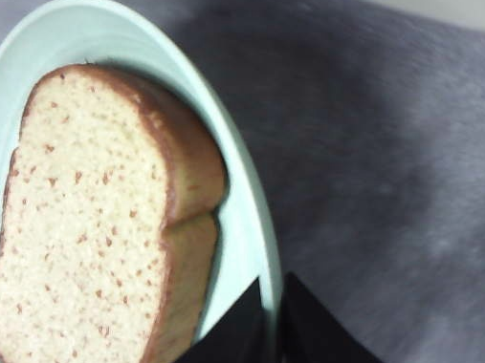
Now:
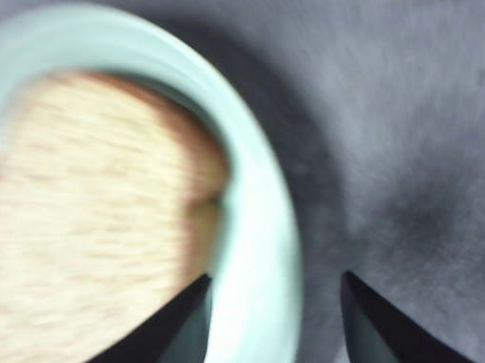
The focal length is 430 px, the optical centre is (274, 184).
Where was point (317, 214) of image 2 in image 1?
[400, 235]
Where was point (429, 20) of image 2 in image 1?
out of view
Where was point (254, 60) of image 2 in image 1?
[349, 82]
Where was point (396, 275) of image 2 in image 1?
[478, 304]
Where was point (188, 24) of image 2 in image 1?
[286, 43]
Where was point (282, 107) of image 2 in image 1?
[373, 129]
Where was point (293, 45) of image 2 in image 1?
[389, 71]
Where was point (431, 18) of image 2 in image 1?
out of view
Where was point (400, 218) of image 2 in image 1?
out of view
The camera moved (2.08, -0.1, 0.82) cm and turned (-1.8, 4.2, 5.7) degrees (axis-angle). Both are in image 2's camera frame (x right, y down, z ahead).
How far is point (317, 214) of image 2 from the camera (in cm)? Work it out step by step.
In image 1: (400, 235)
Lens distortion: small
Without the rotation = (400, 235) rotated by (1.8, -4.2, -5.7) degrees = (370, 210)
Parallax in x = 370 - 317 = 53 px
Pixels from centre = 370 - 274 = 96 px
Depth = (focal length * move right - pixels from centre * move ahead) / parallax = (430 * 2.08 - 96 * 0.82) / 53 = (894.4 - 78.72) / 53 = 815.68 / 53 = 15.4 cm
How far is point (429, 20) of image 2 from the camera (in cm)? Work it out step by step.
In image 1: out of view, so can't triangulate
Estimated depth ~ 14.5 cm
